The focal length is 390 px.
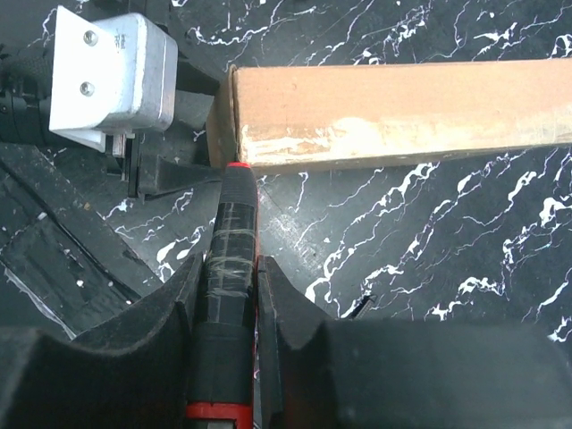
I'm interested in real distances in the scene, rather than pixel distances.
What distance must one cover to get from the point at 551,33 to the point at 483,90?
1.155ft

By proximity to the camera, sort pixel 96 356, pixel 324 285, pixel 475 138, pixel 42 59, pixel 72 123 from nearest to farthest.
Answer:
pixel 96 356, pixel 72 123, pixel 42 59, pixel 475 138, pixel 324 285

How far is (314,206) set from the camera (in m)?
0.44

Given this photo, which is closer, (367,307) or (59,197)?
(59,197)

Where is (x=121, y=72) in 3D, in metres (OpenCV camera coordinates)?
(-0.064, -0.054, 0.144)

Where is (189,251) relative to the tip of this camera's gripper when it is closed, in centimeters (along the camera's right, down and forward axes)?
(-8.2, 2.0, 25.6)

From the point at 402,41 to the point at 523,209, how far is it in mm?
260

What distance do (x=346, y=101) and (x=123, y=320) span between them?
0.21m

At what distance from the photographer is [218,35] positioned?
0.41 m

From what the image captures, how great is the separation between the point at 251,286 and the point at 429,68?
21.3 centimetres

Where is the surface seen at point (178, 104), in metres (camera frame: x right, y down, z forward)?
(-0.114, -0.116, 0.399)

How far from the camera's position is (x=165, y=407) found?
0.246 ft

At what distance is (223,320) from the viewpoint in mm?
112

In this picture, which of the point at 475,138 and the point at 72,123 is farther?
the point at 475,138

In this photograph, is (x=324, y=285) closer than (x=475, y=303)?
Yes

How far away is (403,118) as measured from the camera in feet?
0.85

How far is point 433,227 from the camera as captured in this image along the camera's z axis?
48.2cm

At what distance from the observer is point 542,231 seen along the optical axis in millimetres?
525

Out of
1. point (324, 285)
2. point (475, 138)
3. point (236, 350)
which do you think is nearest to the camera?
point (236, 350)

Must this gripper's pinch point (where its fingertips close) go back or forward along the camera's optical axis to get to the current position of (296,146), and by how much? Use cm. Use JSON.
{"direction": "forward", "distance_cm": 9.4}

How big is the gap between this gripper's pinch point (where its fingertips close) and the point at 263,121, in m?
0.12

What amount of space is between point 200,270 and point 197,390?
0.136ft

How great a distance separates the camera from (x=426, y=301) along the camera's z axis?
0.48 meters

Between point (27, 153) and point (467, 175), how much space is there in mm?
497

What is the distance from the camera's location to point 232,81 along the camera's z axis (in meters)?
0.23

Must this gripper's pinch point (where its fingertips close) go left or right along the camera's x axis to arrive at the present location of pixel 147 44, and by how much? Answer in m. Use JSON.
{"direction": "left", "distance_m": 0.032}

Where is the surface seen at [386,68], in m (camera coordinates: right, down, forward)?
(0.064, -0.095, 0.258)
